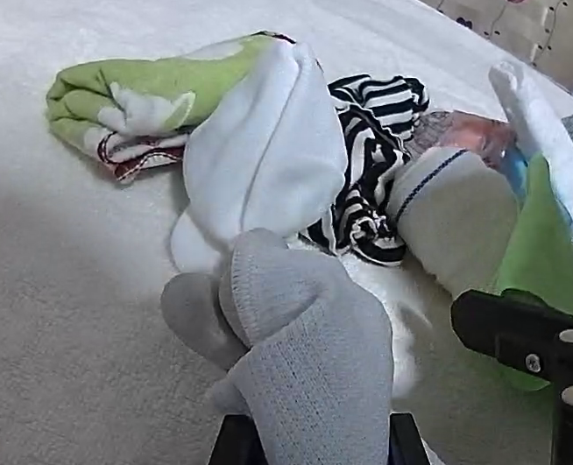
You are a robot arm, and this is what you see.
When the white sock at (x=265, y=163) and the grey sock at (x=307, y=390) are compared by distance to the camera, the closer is the grey sock.
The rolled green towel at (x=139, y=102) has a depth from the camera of 16.5 centimeters.
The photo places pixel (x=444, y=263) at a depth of 18.8 centimeters.
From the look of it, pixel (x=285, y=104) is 15.6 centimeters from the camera.
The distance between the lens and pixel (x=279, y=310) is 11.1 centimeters.
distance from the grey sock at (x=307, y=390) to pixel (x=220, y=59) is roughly 15.0 centimeters
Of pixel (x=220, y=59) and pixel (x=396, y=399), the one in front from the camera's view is pixel (x=396, y=399).
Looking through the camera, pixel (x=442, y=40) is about 48.9 centimeters away.
